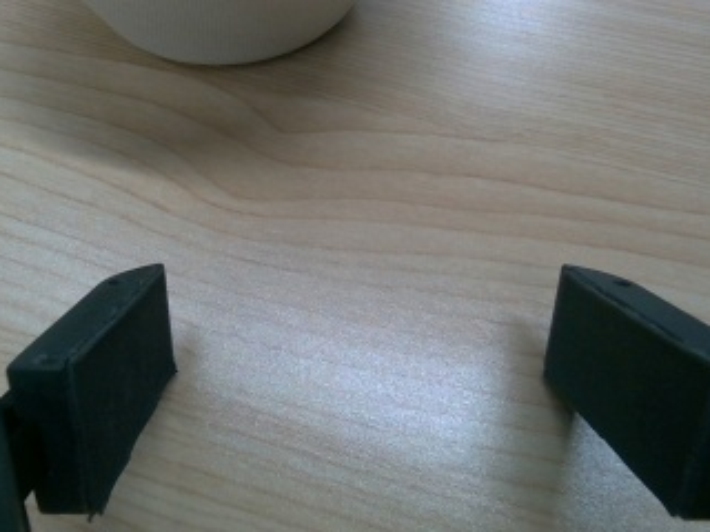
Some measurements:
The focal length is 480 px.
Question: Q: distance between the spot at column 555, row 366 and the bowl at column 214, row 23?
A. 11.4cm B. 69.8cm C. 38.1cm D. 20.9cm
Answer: A

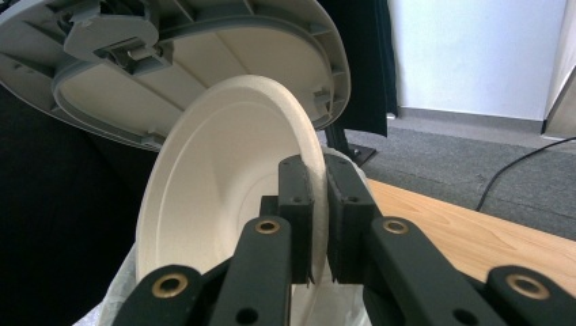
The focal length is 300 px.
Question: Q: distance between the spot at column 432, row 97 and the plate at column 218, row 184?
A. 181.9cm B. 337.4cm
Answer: A

